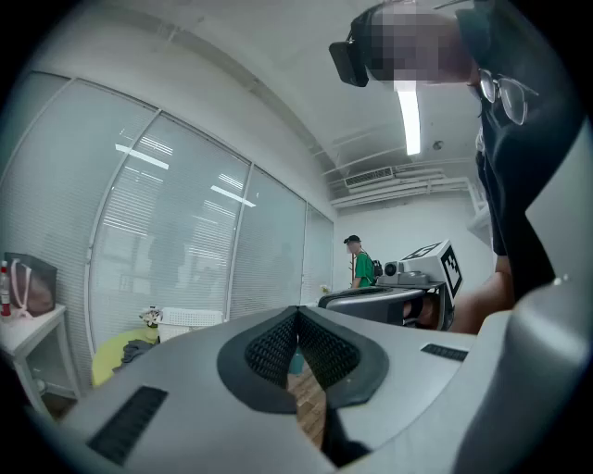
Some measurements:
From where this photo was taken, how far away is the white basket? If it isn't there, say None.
About 64 cm.
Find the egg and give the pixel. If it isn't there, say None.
None
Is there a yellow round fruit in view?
No
